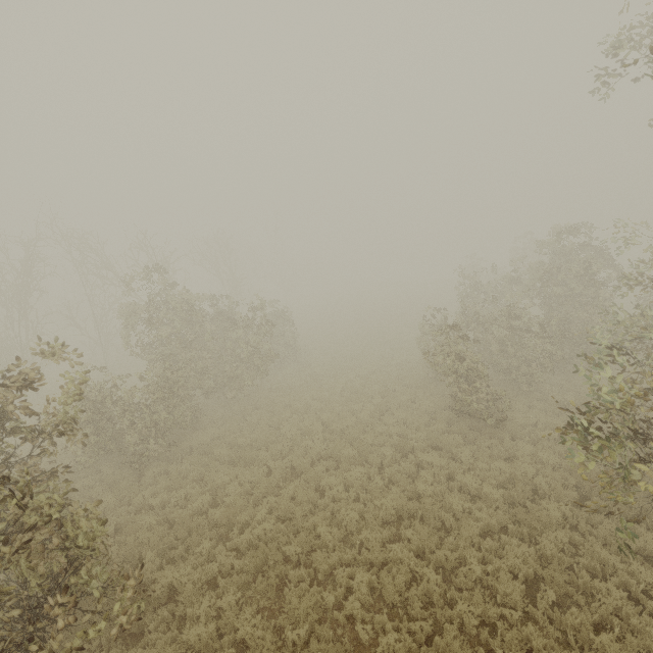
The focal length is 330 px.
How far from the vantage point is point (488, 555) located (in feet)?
26.7

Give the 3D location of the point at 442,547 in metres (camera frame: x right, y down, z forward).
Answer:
(2.97, 5.67, 8.38)

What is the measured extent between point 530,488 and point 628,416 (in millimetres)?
4558

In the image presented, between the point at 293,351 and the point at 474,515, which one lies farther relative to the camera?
the point at 293,351

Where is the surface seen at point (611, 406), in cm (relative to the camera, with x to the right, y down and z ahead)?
(580, 163, 664)

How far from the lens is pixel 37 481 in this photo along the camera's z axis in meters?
7.02

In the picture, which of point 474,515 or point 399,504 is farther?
point 399,504

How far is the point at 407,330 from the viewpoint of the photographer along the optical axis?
29422mm

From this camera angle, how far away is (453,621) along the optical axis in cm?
672

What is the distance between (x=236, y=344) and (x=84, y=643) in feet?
38.1

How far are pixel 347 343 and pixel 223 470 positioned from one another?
1573cm

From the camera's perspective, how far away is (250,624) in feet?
22.5

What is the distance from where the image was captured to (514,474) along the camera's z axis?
10.6 meters

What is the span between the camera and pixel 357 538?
9.06 meters

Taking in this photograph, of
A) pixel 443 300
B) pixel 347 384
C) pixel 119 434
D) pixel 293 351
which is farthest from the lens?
pixel 443 300

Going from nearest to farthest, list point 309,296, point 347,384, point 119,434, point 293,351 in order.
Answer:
point 119,434
point 347,384
point 293,351
point 309,296

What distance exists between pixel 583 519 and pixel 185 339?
15.8 m

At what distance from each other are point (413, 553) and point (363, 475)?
3207 millimetres

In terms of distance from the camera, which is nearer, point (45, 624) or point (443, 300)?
point (45, 624)

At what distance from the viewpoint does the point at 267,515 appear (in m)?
9.94

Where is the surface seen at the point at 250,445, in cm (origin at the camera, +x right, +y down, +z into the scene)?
(-333, 520, 1430)

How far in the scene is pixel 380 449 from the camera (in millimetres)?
12891
